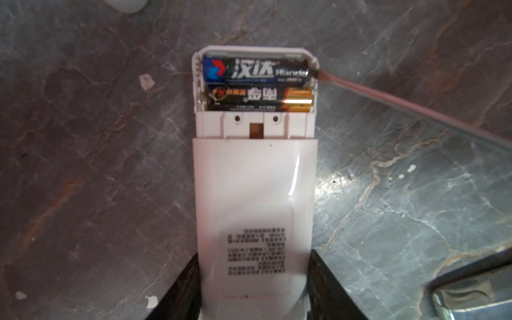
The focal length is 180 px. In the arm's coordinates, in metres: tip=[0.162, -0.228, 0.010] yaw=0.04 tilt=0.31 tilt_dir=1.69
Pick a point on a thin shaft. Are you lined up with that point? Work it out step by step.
Thin shaft: pixel (363, 91)
Going straight down, the gripper lands at: (252, 263)
Gap right in the image: about 0.053 m
Gap up in the image: about 0.081 m
Image right, in the arm's axes = (cos(yaw), sin(yaw)) = (cos(0.04), sin(0.04)) = (0.999, 0.040)
Image up, in the arm's axes = (-sin(yaw), cos(yaw)) = (-0.040, 0.999)
Move = gap right * image right + gap up * image up = 0.053 * (0.999, 0.040) + 0.081 * (-0.040, 0.999) = (0.050, 0.083) m
Target = tip + move = (0.162, -0.228) + (0.050, 0.083) = (0.212, -0.145) m
Length of the move = sqrt(0.050^2 + 0.083^2) = 0.097 m
Lined up (within 0.02 m)? 0.097 >= 0.02, so no
